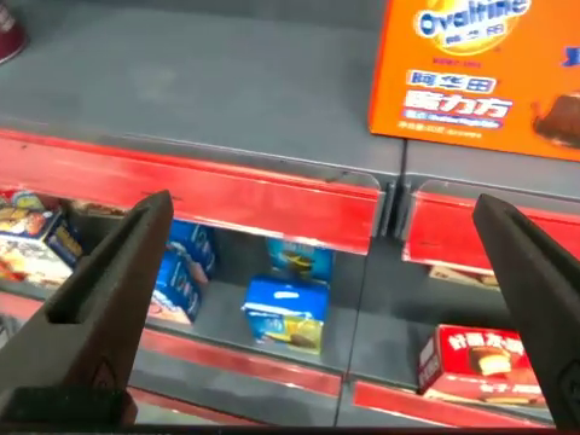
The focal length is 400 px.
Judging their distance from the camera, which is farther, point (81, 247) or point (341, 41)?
point (81, 247)

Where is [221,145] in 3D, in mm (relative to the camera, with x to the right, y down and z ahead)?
(-38, -41, 224)

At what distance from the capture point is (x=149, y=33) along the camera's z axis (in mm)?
293

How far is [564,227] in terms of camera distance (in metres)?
0.186

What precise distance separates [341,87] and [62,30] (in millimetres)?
224

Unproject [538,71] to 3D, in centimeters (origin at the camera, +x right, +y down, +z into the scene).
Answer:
(10.9, -6.4, 17.0)

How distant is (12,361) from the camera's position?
0.068 metres

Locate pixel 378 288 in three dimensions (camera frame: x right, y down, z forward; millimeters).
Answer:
(135, 108, 598)

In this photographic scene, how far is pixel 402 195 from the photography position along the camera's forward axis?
0.680 ft

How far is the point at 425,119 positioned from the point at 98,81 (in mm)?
212

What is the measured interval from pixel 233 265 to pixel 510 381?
40.1 centimetres

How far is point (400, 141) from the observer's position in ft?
0.714

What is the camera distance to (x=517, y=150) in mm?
205

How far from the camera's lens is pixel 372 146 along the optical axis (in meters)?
0.217

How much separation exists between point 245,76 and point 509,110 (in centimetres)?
15.7

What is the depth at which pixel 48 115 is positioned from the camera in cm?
24.9

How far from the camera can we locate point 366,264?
2.032ft

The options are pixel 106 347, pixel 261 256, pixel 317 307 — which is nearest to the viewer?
pixel 106 347

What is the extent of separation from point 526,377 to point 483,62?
400mm

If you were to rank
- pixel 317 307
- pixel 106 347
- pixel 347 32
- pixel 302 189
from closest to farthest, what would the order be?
pixel 106 347 < pixel 302 189 < pixel 347 32 < pixel 317 307

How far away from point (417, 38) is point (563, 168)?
0.345 feet

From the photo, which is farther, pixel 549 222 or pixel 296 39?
pixel 296 39

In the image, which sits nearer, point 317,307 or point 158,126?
point 158,126
